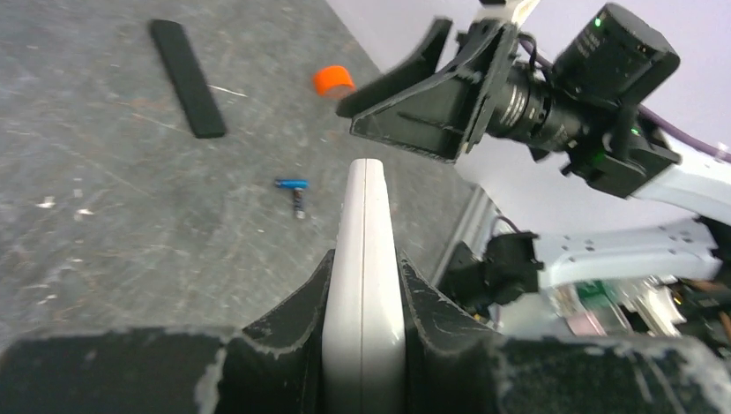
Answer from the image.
Say the depth of the orange round cap @ (332, 80). No need to be exact.
Answer: The depth is 59 centimetres.
distance from camera to the remote @ (366, 203)? No need to be exact.
Answer: The remote @ (366, 203) sits about 14 centimetres away.
Give me the depth of the long slim matte black bar @ (188, 77). No need to be exact.
Answer: Roughly 44 centimetres.
Of the surface at (423, 199) and the surface at (632, 188), which is a longer way from the camera?
Answer: It would be the surface at (423, 199).
Note to self: check how much farther the surface at (682, 53) is from the camera than the surface at (175, 193). No need to be exact.
Answer: Just about 20 centimetres.
